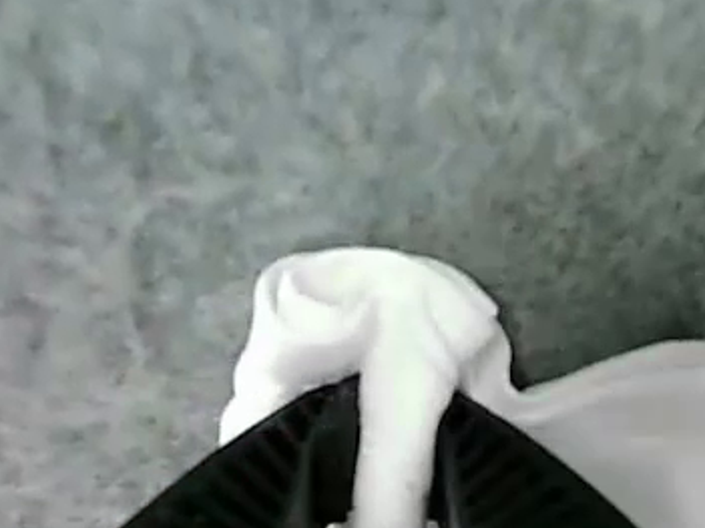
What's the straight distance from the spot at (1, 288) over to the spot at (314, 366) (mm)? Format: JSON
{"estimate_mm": 39}
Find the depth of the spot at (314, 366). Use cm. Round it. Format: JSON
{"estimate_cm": 11}
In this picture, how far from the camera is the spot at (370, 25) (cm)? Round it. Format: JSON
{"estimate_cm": 10}
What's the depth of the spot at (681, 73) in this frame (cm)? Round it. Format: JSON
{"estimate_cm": 10}
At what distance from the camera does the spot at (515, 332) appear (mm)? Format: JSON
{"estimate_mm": 113}
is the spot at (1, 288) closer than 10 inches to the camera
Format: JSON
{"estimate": true}
